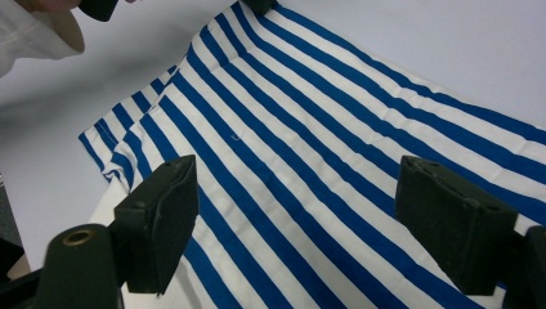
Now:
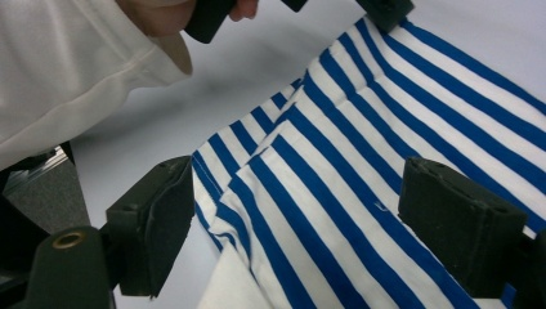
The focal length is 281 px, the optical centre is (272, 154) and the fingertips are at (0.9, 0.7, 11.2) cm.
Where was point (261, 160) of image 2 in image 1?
[149, 116]
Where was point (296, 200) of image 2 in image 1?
[170, 139]
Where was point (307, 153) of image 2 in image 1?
[183, 106]
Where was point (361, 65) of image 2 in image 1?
[234, 39]
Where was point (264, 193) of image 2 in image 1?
[148, 140]
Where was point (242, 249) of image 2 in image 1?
[124, 179]
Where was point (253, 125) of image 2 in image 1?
[150, 93]
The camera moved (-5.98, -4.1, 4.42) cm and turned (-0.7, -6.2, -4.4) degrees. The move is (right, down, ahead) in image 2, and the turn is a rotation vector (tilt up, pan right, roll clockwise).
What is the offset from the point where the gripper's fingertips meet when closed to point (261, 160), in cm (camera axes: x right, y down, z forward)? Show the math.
In image 1: (149, 116)
Lens distortion: small
With the camera's turn undone = (149, 116) rotated by (0.7, 6.2, 4.4) degrees = (187, 106)
Shift in x = 187 - 261 = -74 px
Pixels from centre = 187 - 272 = -85 px
Depth = (focal length * move right - pixels from centre * move ahead) / shift = (281 * (-5.98) - (-85) * 4.42) / (-74) = (-1680.38 - (-375.7)) / (-74) = -1304.68 / (-74) = 17.6 cm
Right of the camera = (x - centre x) * depth / focal length = (261 - 272) * 17.6 / 281 = -0.7 cm
Down from the camera = (y - centre y) * depth / focal length = (160 - 154) * 17.6 / 281 = 0.4 cm
Offset = (right, down, depth) - fingertips = (-0.7, 0.4, 17.6) - (0.9, 0.7, 11.2) = (-1.6, -0.3, 6.4) cm
Would the fingertips close on that exact spot? no
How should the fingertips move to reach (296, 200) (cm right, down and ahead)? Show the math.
In image 1: (170, 139)
Lens distortion: small
With the camera's turn undone = (170, 139) rotated by (0.7, 6.2, 4.4) degrees = (205, 130)
Shift in x = 205 - 296 = -91 px
Pixels from centre = 205 - 272 = -67 px
Depth = (focal length * move right - pixels from centre * move ahead) / shift = (281 * (-5.98) - (-67) * 4.42) / (-91) = (-1680.38 - (-296.14)) / (-91) = -1384.24 / (-91) = 15.2 cm
Right of the camera = (x - centre x) * depth / focal length = (296 - 272) * 15.2 / 281 = 1.3 cm
Down from the camera = (y - centre y) * depth / focal length = (200 - 154) * 15.2 / 281 = 2.5 cm
Offset = (right, down, depth) - fingertips = (1.3, 2.5, 15.2) - (0.9, 0.7, 11.2) = (0.4, 1.8, 4.0) cm
Would the fingertips close on that exact spot? no
